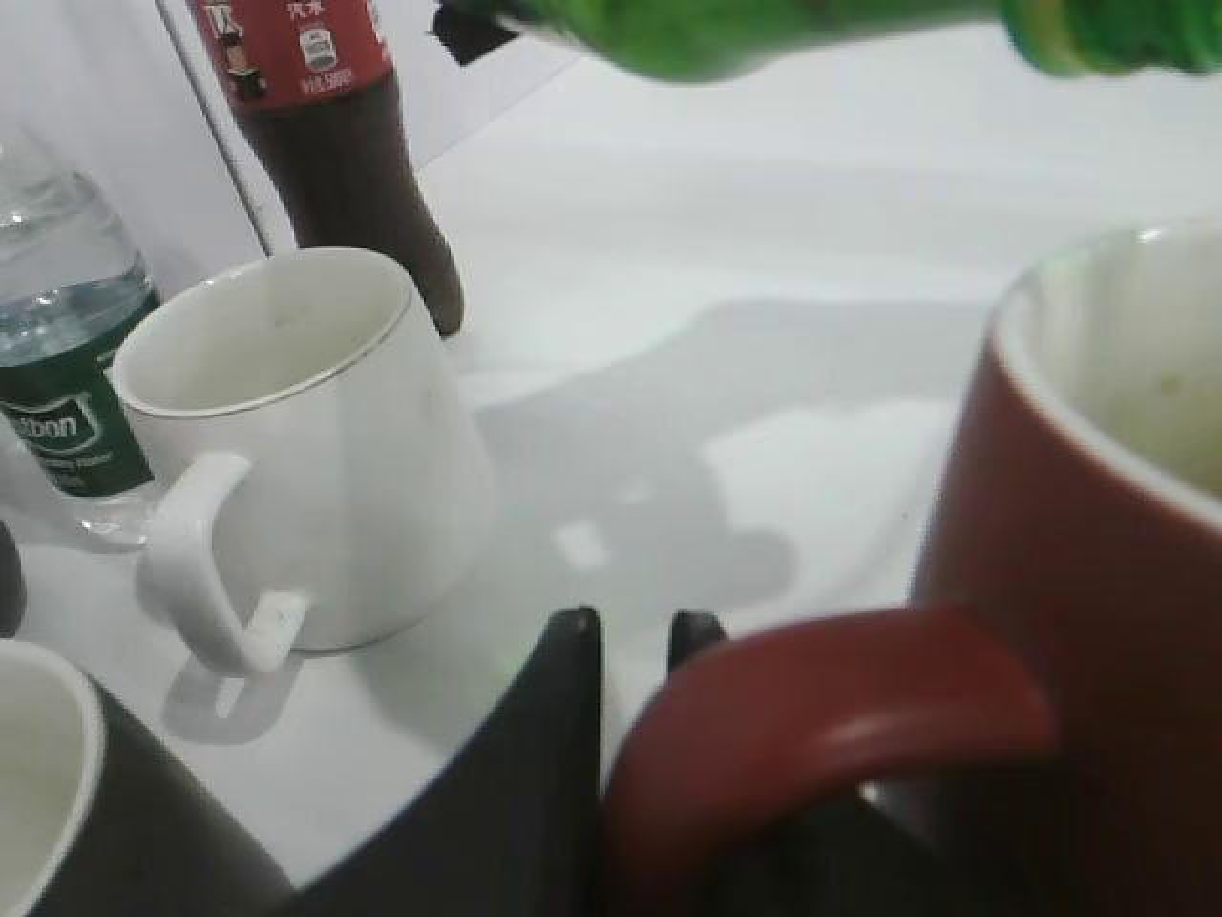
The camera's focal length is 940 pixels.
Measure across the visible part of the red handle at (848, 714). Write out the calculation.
Physical size ≈ 3.4 cm
Opposite edges: (607, 819), (1007, 646)
Apparent size = √((1007 − 607)² + (819 − 646)²) = 436 px
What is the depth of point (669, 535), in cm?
28.5
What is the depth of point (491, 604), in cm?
27.4
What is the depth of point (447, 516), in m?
0.272
